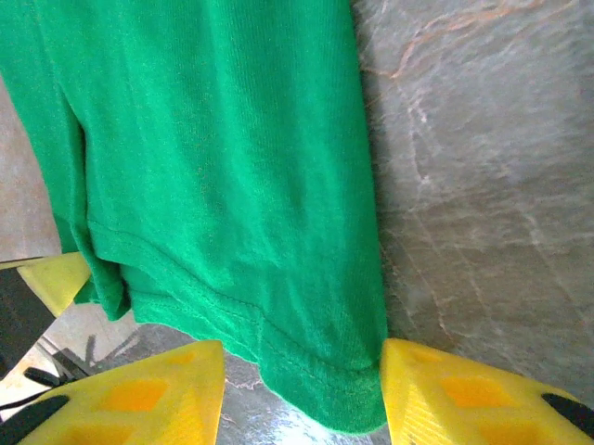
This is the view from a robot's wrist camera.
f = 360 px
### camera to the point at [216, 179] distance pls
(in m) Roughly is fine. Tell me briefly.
The point at [216, 179] sits 0.12 m from the camera.

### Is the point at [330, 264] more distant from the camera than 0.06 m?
Yes

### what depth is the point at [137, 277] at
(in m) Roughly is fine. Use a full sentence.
The z-distance from the camera to the point at [137, 277] is 0.19 m.

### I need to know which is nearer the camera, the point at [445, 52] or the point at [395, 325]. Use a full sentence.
Comparing the point at [445, 52] with the point at [395, 325], the nearer to the camera is the point at [445, 52].

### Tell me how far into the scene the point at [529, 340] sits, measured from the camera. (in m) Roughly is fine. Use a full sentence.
The camera sees the point at [529, 340] at a depth of 0.08 m.

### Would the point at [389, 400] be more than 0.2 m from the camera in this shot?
No

